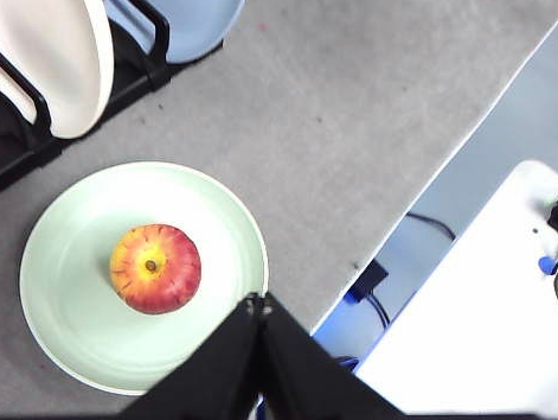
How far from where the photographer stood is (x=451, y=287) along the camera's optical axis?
0.528 m

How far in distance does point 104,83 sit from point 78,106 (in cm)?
5.5

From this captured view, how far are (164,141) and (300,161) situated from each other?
137mm

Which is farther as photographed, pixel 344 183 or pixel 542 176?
pixel 542 176

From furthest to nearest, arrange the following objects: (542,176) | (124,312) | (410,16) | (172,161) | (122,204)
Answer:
1. (410,16)
2. (542,176)
3. (172,161)
4. (122,204)
5. (124,312)

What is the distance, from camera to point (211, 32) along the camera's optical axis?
502 mm

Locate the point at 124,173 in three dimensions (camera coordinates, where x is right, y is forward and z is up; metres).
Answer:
(-0.141, 0.486, 0.033)

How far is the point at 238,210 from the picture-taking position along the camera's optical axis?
0.492 meters

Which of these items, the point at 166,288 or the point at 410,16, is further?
the point at 410,16

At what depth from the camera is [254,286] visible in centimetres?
47.3

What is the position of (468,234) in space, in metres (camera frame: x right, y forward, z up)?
(0.192, 0.555, -0.025)

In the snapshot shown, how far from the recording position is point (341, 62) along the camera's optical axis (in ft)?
1.984

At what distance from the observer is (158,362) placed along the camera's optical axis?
0.433 m

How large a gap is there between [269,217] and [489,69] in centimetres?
33.2

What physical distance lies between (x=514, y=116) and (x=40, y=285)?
1.577m

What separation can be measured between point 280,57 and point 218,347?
529 mm

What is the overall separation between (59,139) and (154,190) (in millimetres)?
96

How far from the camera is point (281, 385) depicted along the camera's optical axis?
0.091m

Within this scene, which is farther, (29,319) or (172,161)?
(172,161)

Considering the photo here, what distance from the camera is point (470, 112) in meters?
0.607

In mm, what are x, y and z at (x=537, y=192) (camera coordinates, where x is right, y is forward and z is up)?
(276, 590, 19)

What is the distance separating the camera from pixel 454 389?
48.9 centimetres

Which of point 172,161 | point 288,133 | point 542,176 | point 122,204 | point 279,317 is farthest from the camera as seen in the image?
point 542,176
